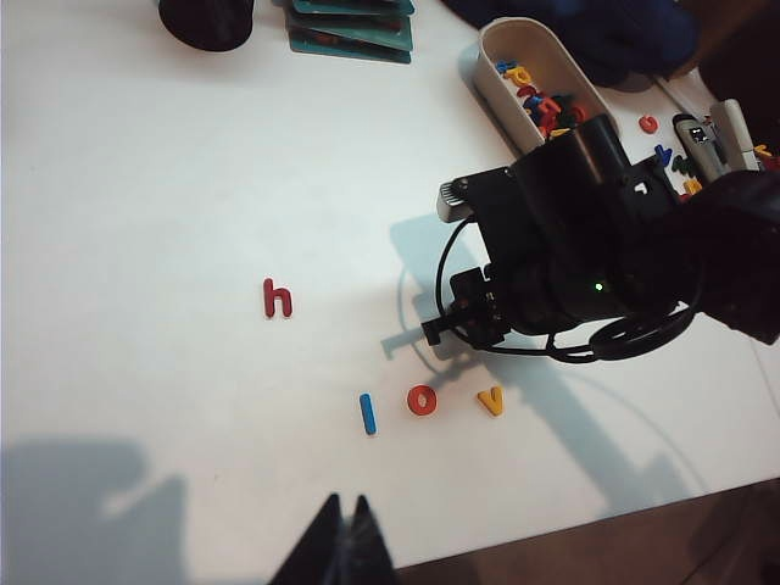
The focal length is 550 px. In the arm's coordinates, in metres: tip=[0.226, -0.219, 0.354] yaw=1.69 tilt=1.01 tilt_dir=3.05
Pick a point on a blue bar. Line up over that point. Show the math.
Blue bar: pixel (369, 423)
Spot straight below the gripper: (228, 558)
Gap right in the picture ≈ 0.091 m
Gap up in the picture ≈ 0.097 m
Picture right, in the arm's axes = (cos(yaw), sin(yaw)) = (cos(1.69), sin(1.69)) = (-0.119, 0.993)
Picture up, in the arm's axes = (-sin(yaw), cos(yaw)) = (-0.993, -0.119)
Move = gap right * picture right + gap up * picture up = 0.091 * (-0.119, 0.993) + 0.097 * (-0.993, -0.119) = (-0.107, 0.079) m
New position = tip + move = (0.226, -0.219) + (-0.107, 0.079) = (0.119, -0.140) m
Distance to move = sqrt((-0.107)^2 + 0.079^2) = 0.133 m
Lined up before moving (within 0.02 m)? 0.133 >= 0.02, so no
